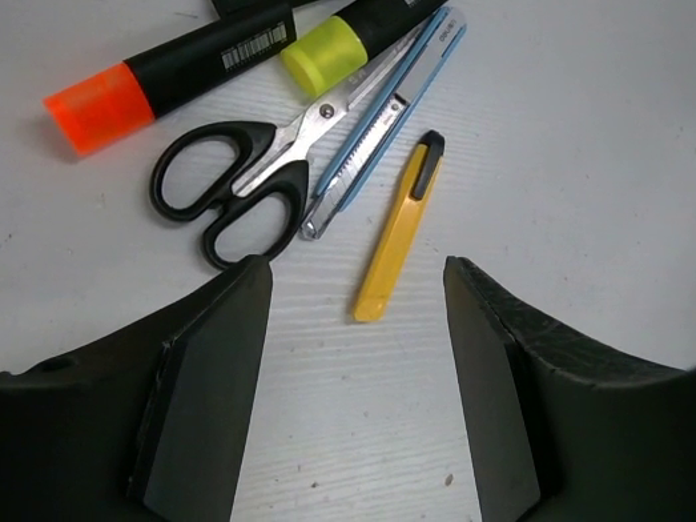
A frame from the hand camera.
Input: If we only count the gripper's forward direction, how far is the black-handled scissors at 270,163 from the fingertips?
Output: Close to 8.1 centimetres.
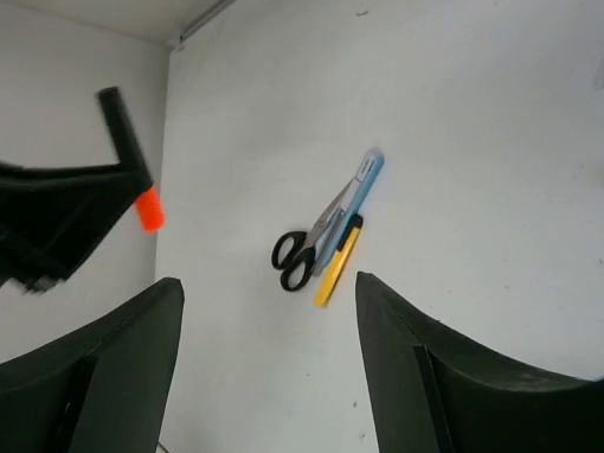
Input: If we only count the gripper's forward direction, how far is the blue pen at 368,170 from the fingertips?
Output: Close to 22.7 centimetres.
